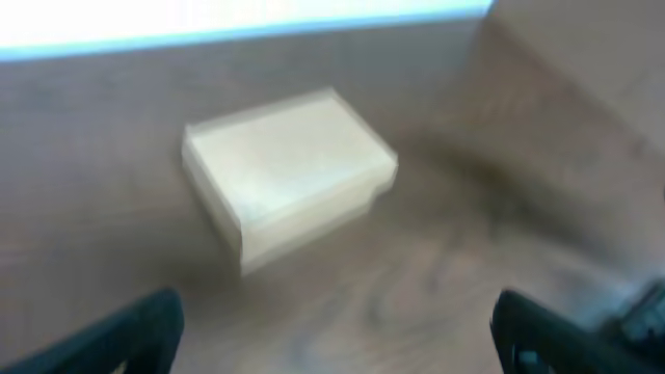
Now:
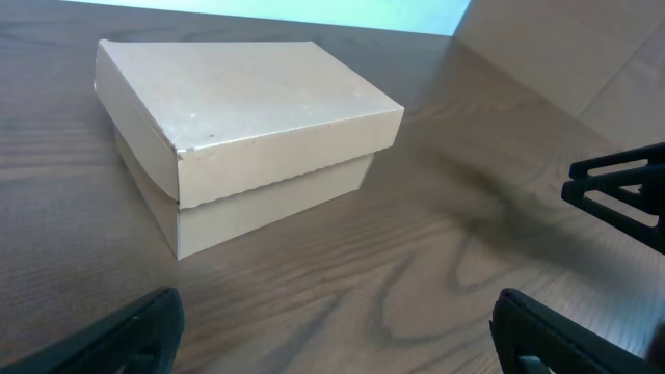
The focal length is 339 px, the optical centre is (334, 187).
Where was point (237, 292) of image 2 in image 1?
[280, 291]
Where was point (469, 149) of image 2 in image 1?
[470, 153]
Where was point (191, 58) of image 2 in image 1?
[241, 138]
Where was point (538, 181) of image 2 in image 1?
[533, 180]
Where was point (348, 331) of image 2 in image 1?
[352, 317]
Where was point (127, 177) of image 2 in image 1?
[204, 210]
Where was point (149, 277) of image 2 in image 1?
[226, 283]
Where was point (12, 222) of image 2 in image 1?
[145, 250]
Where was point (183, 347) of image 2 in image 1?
[251, 327]
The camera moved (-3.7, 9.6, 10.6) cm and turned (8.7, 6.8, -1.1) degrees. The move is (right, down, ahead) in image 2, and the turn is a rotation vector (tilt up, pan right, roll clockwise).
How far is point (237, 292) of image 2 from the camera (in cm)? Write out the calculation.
Same point in image 1: (280, 291)
Lens distortion: small
With the camera's turn undone = (280, 291) rotated by (-8.7, -6.8, 1.1) degrees = (230, 353)
Disparity in y = 353 - 292 = 61 px
Pixels from centre = 353 - 187 = 166 px
Depth = (focal length * move down - pixels from centre * move ahead) / disparity = (339 * 9.6 - 166 * 10.6) / 61 = (3254.4 - 1759.6) / 61 = 1494.8 / 61 = 24.5 cm
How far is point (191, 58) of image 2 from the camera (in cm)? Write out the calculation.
Same point in image 1: (241, 138)
Lens distortion: small
With the camera's turn undone = (241, 138) rotated by (-8.7, -6.8, 1.1) degrees = (198, 187)
Disparity in y = 187 - 58 = 129 px
Pixels from centre = 187 - 187 = 0 px
Depth = (focal length * move down - pixels from centre * move ahead) / disparity = (339 * 9.6 - 0 * 10.6) / 129 = (3254.4 - 0) / 129 = 3254.4 / 129 = 25.2 cm
